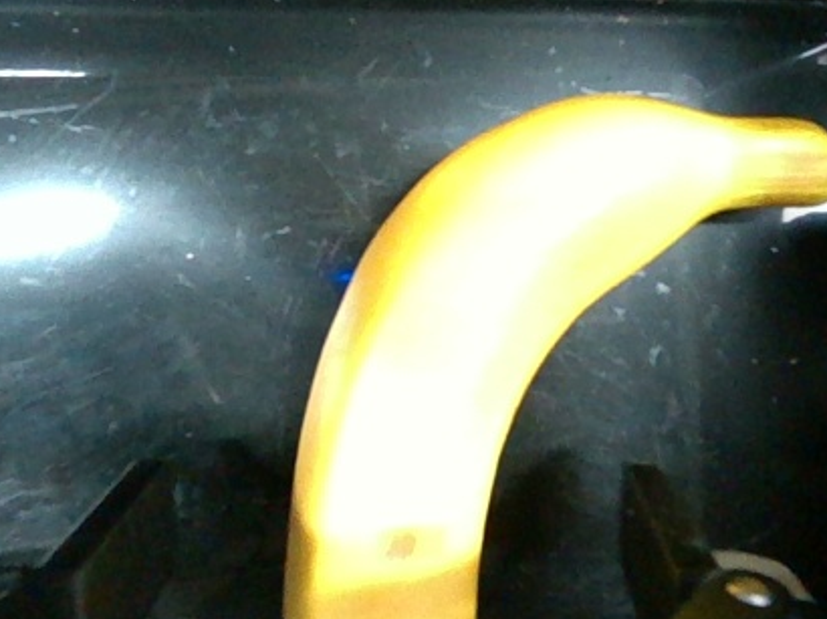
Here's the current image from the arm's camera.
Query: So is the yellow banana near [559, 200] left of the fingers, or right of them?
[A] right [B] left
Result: [A] right
